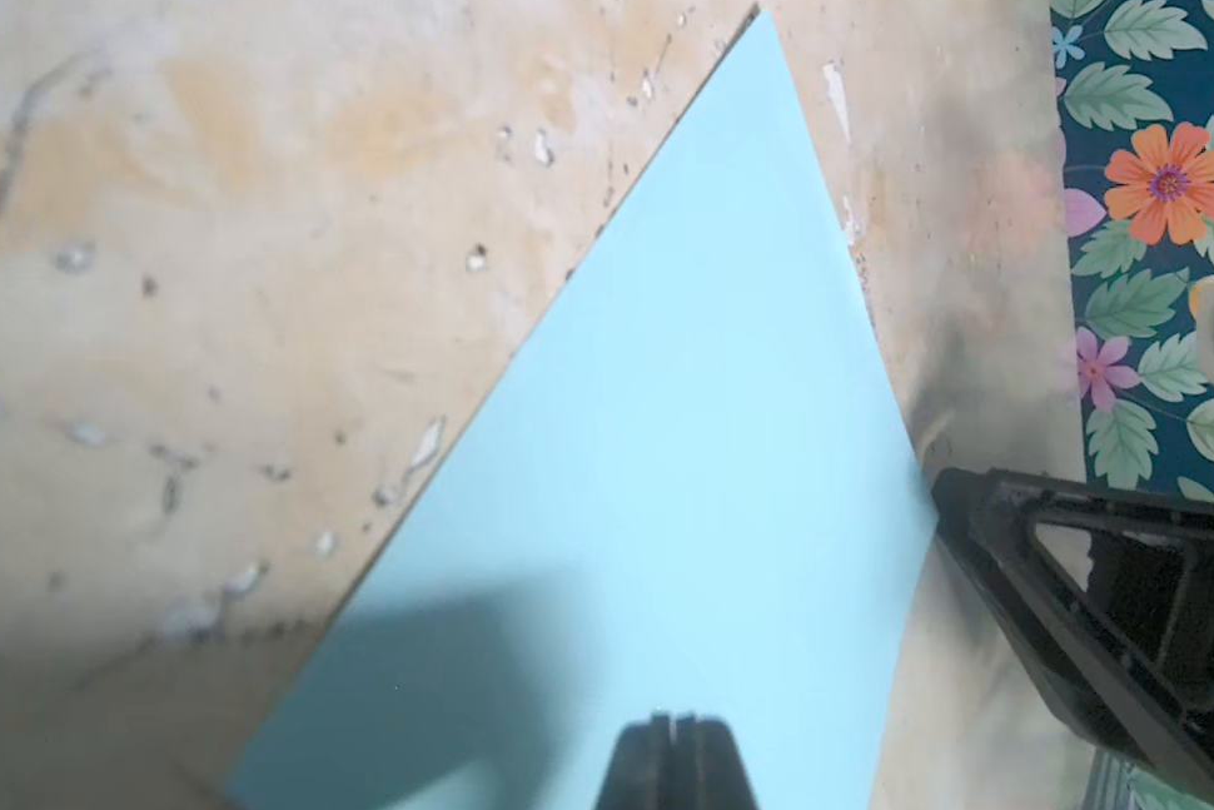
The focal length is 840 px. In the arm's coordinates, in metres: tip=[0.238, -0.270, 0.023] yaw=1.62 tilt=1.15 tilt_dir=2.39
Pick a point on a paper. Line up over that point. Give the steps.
Paper: pixel (671, 523)
Where the gripper would land: (574, 736)
Error right in the picture ≈ 0.020 m
Error up in the picture ≈ 0.023 m
Picture right, in the arm's axes = (cos(yaw), sin(yaw)) = (cos(1.62), sin(1.62)) = (-0.049, 0.999)
Picture up, in the arm's axes = (-sin(yaw), cos(yaw)) = (-0.999, -0.049)
Move = error right × picture right + error up × picture up = 0.020 × (-0.049, 0.999) + 0.023 × (-0.999, -0.049) = (-0.024, 0.019) m
New position = tip + move = (0.238, -0.270) + (-0.024, 0.019) = (0.214, -0.251) m
Length of the move = √((-0.024)² + 0.019²) = 0.031 m
Lined up before the move (within 0.02 m)? 0.031 ≥ 0.02, so no
